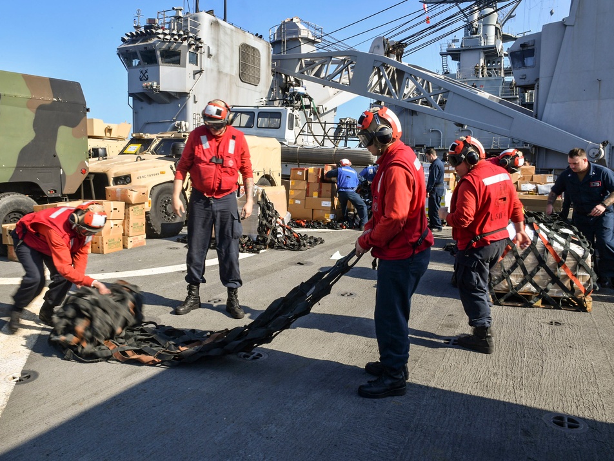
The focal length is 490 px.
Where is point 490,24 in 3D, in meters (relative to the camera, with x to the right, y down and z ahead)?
(13.05, -14.66, 34.74)

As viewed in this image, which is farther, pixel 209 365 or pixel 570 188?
pixel 570 188

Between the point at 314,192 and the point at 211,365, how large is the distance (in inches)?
338

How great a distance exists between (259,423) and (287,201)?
10.0 m

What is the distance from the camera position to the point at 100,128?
17249mm

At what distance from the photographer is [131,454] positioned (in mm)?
2508

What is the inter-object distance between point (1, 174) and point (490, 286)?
7144mm

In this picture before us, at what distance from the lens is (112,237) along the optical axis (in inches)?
314

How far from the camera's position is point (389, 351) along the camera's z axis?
3233 millimetres

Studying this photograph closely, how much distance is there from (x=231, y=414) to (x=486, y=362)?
2068 millimetres

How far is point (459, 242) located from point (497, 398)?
146 centimetres

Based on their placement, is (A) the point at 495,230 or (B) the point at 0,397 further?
(A) the point at 495,230

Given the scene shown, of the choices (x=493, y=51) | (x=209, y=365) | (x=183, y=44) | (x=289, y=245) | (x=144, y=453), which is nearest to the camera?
(x=144, y=453)

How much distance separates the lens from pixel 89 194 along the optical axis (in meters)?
9.04

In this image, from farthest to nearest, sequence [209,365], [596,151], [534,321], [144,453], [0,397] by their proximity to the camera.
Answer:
[596,151] > [534,321] > [209,365] > [0,397] > [144,453]

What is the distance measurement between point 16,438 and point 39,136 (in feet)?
21.4

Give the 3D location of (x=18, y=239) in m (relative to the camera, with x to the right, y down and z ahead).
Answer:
(-2.51, 0.08, 4.29)

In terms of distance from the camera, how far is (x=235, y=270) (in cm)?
496

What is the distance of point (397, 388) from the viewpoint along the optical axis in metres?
3.21

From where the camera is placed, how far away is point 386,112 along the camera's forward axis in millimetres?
3286

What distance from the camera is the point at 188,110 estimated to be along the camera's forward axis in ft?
59.7

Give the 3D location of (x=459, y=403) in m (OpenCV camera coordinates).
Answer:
(0.98, 1.11, 3.14)

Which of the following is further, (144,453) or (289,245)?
(289,245)
